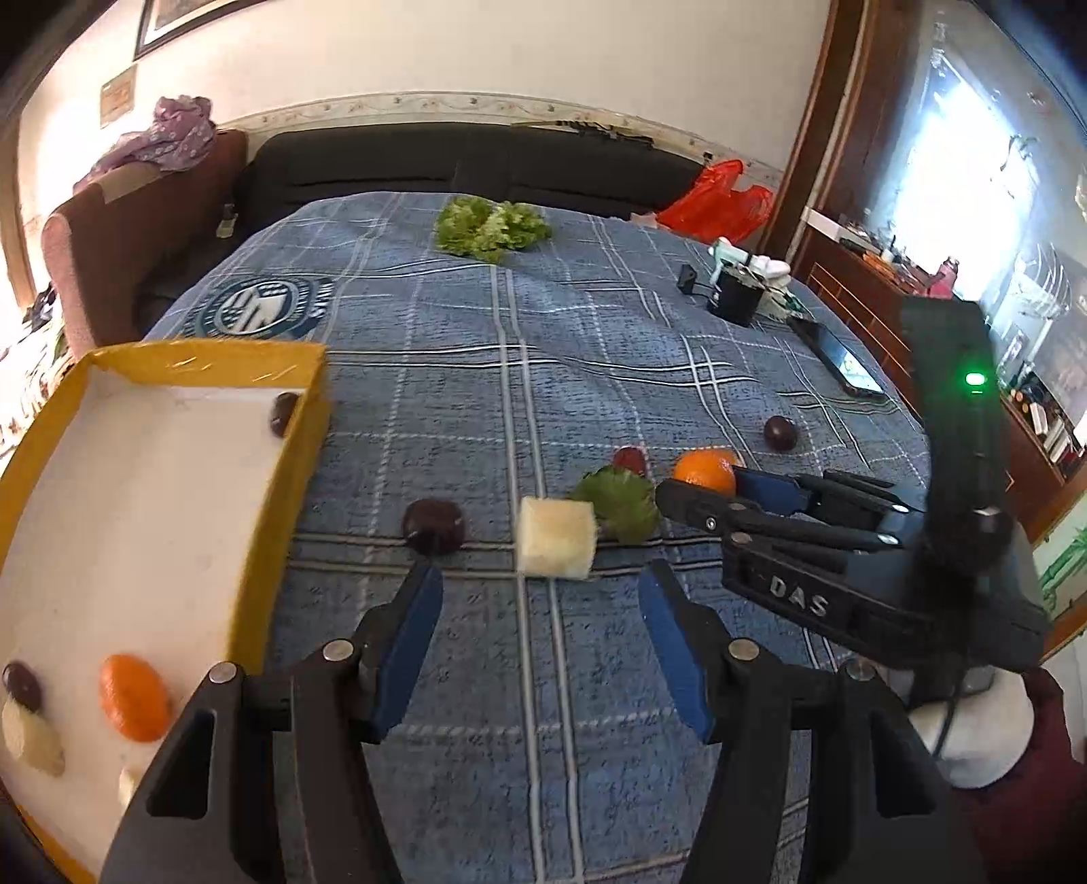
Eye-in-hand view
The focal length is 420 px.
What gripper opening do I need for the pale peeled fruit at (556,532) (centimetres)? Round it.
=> approx. 3 centimetres
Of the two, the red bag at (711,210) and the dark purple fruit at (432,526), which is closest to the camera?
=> the dark purple fruit
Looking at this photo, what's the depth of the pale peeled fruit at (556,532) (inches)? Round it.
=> approx. 7 inches
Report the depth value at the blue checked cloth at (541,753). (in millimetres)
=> approx. 132 millimetres
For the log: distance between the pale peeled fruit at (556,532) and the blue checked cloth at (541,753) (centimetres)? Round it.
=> approx. 9 centimetres
